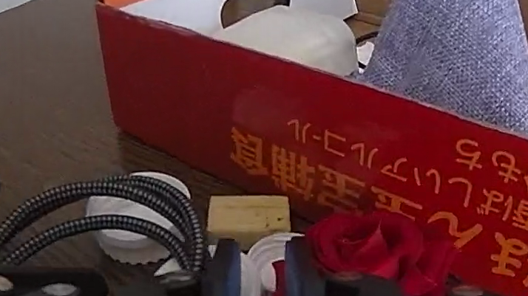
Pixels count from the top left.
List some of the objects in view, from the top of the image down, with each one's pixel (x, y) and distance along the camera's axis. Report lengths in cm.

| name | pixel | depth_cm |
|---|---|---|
| small wooden block | [244, 219] | 20.6 |
| white plastic bottle cap | [126, 246] | 20.1 |
| white plastic bottle cap | [269, 250] | 19.1 |

